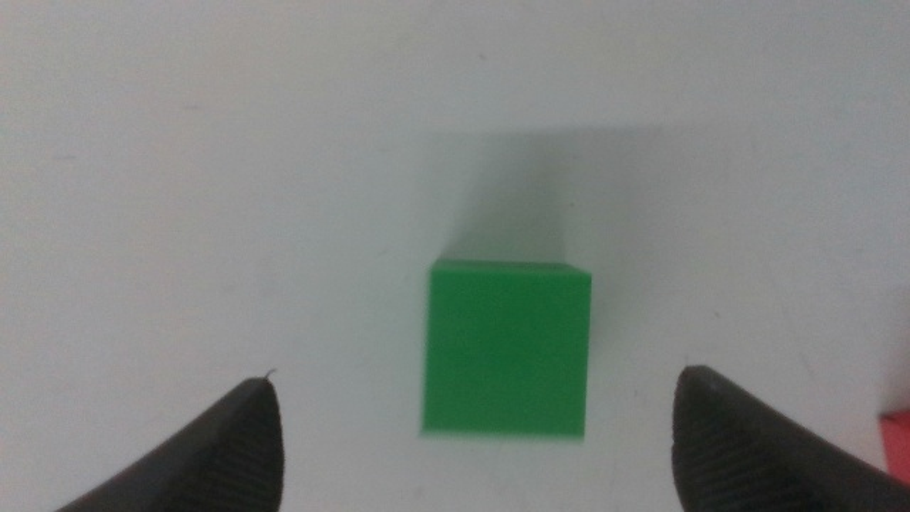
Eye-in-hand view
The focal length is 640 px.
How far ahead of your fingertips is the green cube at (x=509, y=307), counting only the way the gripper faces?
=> 3.0 inches.
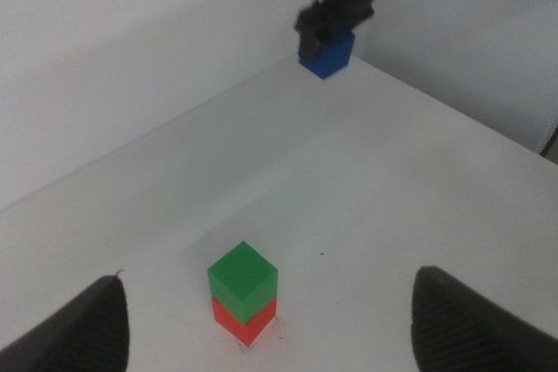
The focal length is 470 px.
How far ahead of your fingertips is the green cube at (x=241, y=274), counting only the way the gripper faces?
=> 11.8 inches.
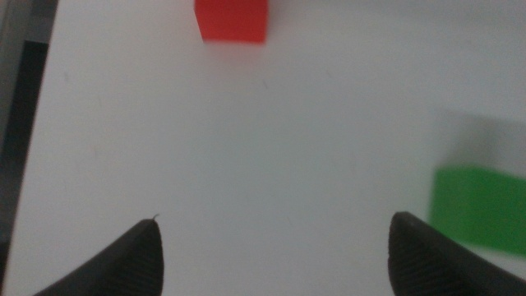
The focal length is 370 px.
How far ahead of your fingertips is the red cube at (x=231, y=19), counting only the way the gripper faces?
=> 7.4 inches.
